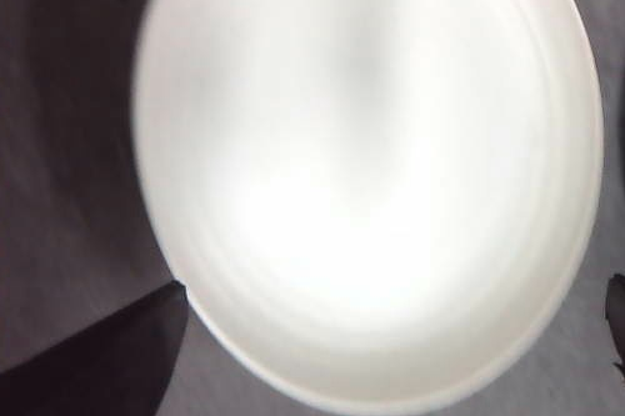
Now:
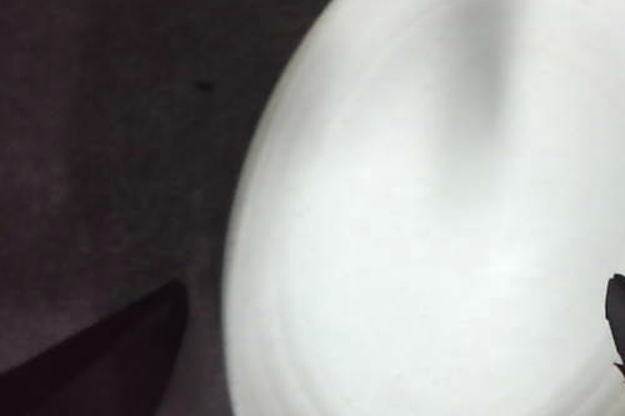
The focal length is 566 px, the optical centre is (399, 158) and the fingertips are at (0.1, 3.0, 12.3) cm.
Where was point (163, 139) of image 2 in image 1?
[92, 36]
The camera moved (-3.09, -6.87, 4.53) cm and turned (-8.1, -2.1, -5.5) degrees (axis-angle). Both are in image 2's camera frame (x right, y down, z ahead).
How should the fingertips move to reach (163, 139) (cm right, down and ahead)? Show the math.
Same point in image 1: (92, 36)
Lens distortion: small
Corrected for the turn = (92, 36) rotated by (8.1, 2.1, 5.5) degrees = (122, -77)
Disparity in y = -77 - 139 = -216 px
Pixels from centre = -77 - 158 = -235 px
Depth = (focal length * move down - pixels from centre * move ahead) / disparity = (566 * (-6.87) - (-235) * 4.53) / (-216) = (-3888.42 - (-1064.55)) / (-216) = -2823.87 / (-216) = 13.1 cm
Right of the camera = (x - centre x) * depth / focal length = (163 - 399) * 13.1 / 566 = -5.5 cm
Down from the camera = (y - centre y) * depth / focal length = (139 - 158) * 13.1 / 566 = -0.4 cm
Offset = (right, down, depth) - fingertips = (-5.5, -0.4, 13.1) - (0.1, 3.0, 12.3) = (-5.6, -3.4, 0.8) cm
Between the fingers? no
